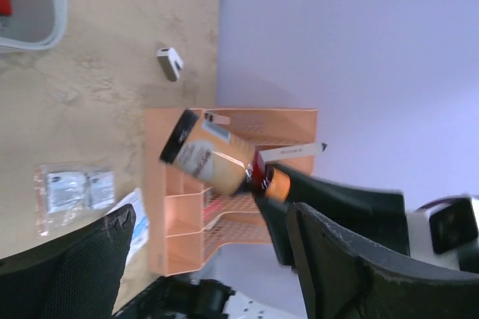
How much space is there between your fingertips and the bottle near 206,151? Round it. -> 0.06 m
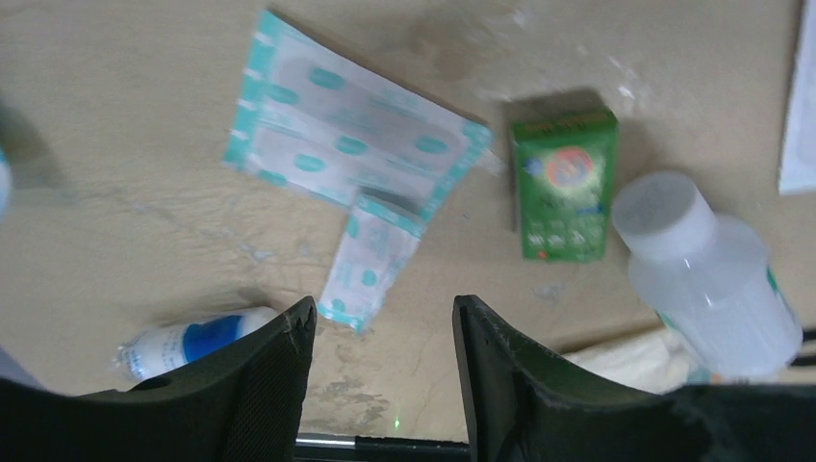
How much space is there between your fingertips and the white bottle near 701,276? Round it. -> 0.11 m
